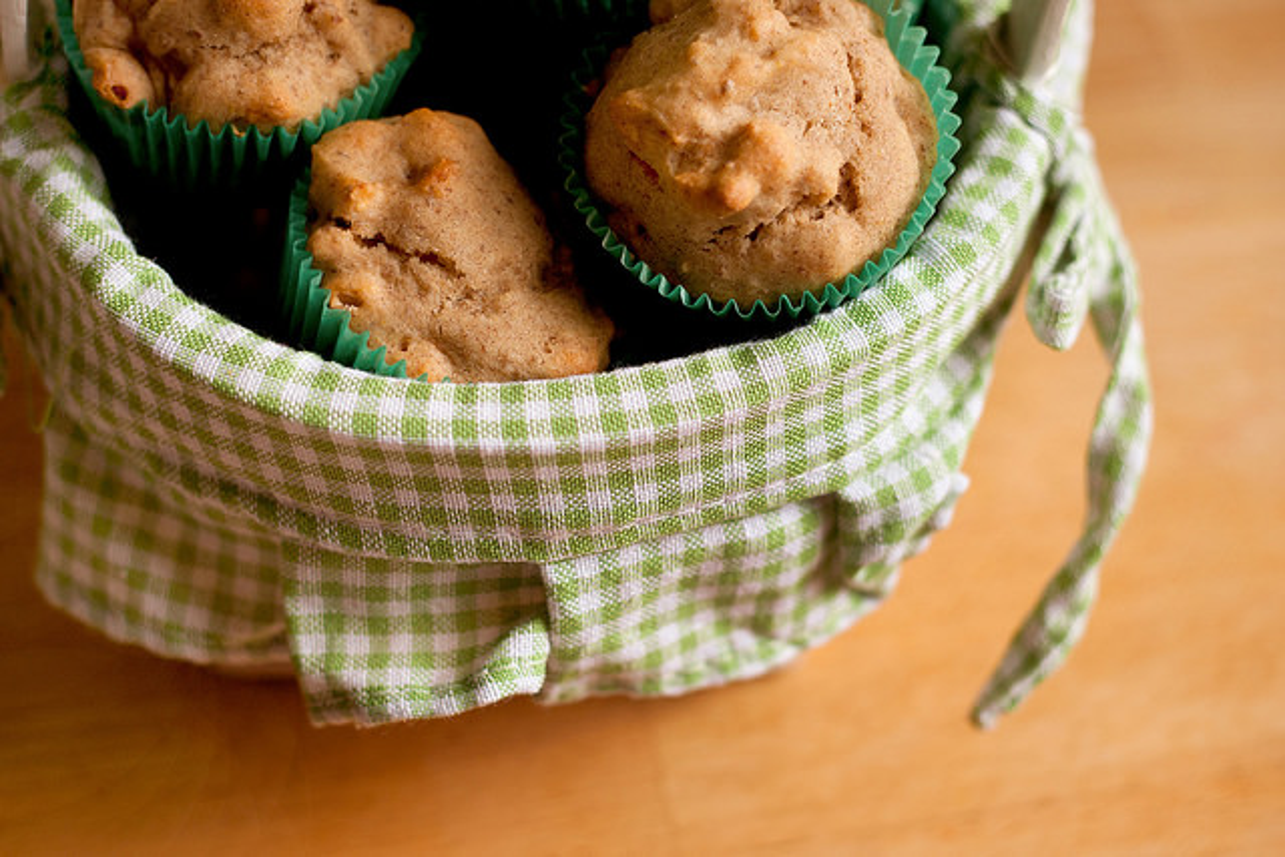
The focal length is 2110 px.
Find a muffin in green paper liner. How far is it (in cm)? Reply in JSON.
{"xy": [434, 261], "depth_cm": 38.2}
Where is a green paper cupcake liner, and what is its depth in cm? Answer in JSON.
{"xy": [316, 302], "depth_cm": 37.6}
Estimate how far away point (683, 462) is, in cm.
36.5
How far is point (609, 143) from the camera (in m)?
0.382
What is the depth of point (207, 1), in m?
0.388
